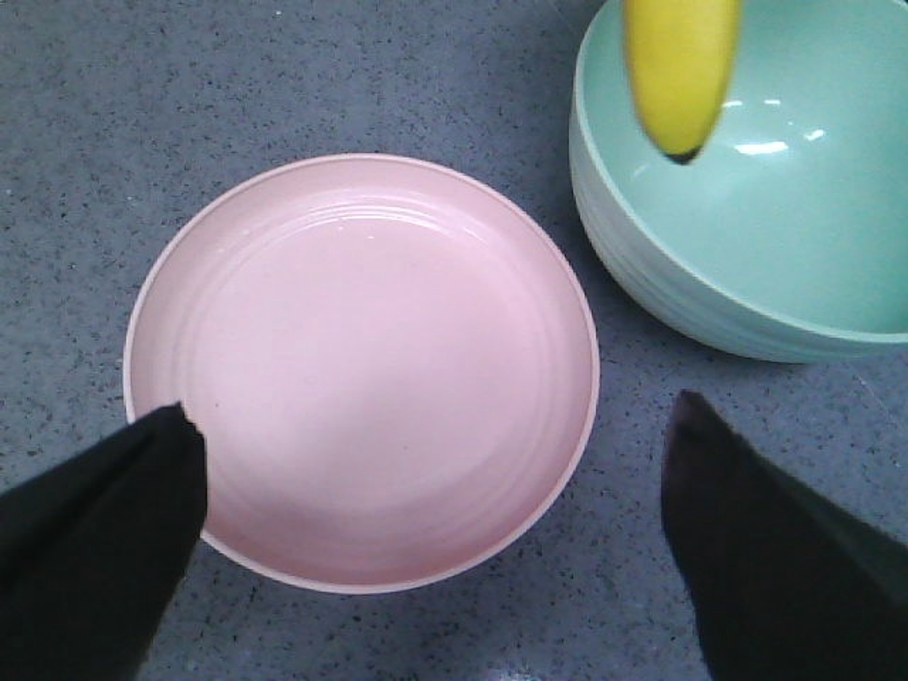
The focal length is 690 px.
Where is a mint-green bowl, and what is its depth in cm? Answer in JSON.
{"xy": [763, 248], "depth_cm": 36.1}
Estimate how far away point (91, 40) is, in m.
0.38
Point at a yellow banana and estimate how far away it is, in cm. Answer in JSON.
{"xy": [678, 41], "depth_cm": 20.6}
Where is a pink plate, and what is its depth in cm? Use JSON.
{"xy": [371, 334], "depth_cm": 32.0}
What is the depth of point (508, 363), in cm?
32.0
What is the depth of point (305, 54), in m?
0.40
